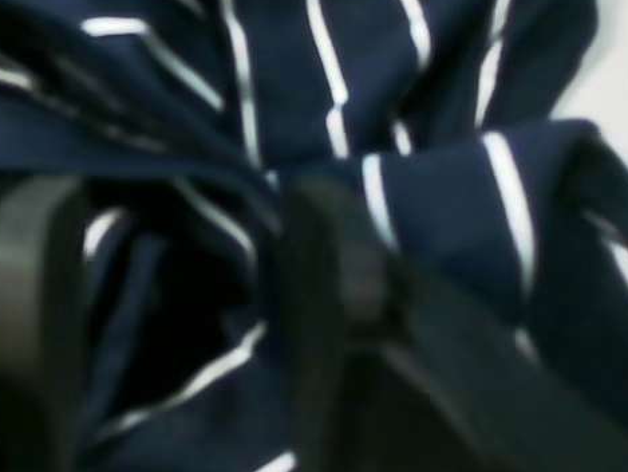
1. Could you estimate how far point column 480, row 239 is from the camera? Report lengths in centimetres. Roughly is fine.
The camera is 17 centimetres from point column 480, row 239.
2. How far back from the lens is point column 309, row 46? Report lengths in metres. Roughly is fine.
Roughly 0.22 metres from the viewpoint.
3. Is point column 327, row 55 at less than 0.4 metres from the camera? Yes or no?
Yes.
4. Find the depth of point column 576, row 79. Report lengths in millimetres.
I'd estimate 228 millimetres.
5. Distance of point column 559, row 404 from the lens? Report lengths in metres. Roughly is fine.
About 0.07 metres.
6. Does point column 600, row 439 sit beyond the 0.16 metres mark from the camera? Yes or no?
No.
